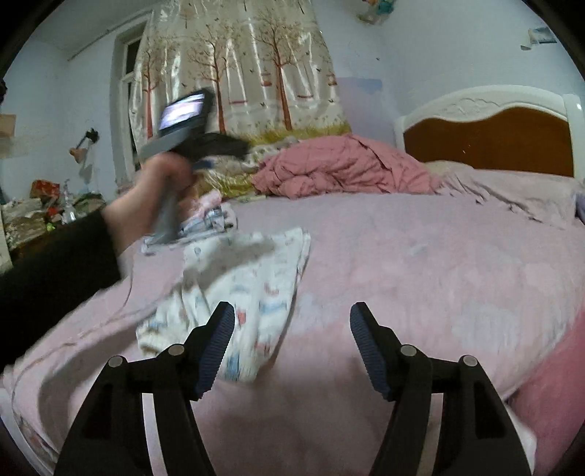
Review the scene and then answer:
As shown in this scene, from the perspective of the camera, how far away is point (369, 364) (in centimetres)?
8.0

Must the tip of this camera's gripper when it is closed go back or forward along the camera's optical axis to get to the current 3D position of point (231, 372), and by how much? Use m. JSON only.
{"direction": "forward", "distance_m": 0.042}

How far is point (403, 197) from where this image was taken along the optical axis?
0.746 metres

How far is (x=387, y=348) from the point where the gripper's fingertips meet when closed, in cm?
6.5

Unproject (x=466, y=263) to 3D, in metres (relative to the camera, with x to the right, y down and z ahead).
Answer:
(0.256, 0.024, 0.258)

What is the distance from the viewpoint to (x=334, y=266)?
341 mm

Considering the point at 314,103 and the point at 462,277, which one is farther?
the point at 314,103

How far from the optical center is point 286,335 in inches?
8.47

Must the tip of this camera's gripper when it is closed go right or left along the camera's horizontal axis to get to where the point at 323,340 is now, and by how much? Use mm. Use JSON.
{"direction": "right", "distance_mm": 28}

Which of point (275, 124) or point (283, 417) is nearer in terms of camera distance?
point (283, 417)

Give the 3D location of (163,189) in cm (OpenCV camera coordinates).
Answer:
(-14.5, -6.4, 21.7)

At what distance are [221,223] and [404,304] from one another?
569mm

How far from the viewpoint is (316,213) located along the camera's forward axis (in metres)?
0.717

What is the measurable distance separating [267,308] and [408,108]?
1.763m

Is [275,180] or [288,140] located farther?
[288,140]

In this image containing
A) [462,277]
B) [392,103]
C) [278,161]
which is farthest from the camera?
[392,103]

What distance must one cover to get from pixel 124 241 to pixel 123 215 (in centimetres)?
2.7

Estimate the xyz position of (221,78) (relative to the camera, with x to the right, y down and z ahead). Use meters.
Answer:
(-0.493, -1.164, 1.177)

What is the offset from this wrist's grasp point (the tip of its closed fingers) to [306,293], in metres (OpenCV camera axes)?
(0.017, 0.022, 0.154)

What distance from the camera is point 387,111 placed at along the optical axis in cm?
142.9

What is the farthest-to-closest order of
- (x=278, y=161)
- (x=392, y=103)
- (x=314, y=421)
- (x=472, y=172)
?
1. (x=392, y=103)
2. (x=278, y=161)
3. (x=472, y=172)
4. (x=314, y=421)

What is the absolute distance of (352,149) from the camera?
3.549ft

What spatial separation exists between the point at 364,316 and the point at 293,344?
0.123 m

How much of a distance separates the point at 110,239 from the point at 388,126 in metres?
1.848

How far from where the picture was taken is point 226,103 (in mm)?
1224

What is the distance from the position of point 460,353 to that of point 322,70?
5.765 feet

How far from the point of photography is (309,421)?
0.399ft
